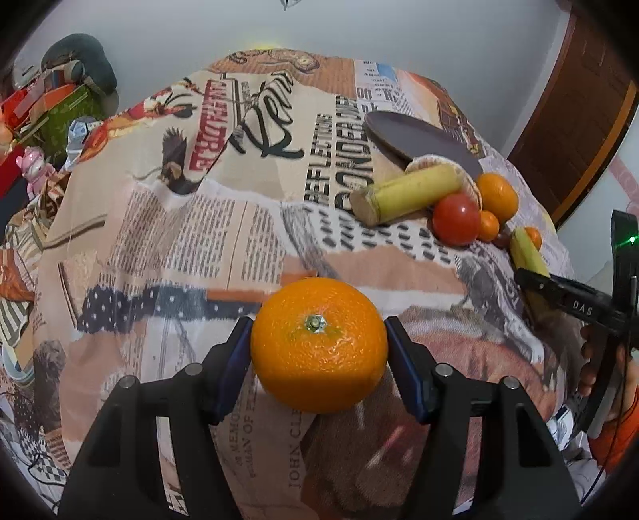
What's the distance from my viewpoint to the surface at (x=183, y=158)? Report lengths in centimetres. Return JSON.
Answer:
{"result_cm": 21.3}
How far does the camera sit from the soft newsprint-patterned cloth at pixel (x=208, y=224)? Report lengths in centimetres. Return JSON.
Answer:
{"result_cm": 16.8}
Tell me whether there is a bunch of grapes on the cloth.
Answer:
No, there are no grapes.
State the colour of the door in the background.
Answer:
The door is brown.
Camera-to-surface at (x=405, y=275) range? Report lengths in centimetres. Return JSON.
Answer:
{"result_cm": 16.9}
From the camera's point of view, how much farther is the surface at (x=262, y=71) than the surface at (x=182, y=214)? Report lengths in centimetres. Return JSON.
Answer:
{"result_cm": 19.9}
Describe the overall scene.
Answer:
A black two-fingered gripper is around an orange above a surface covered with a newsprint-patterned cloth. Further back are a dark plate and a group of round and elongated fruit- or vegetable-like items, with another gripper-like device at the right. Colourful toys and other objects are piled at the left, and a pale wall and a door are behind.
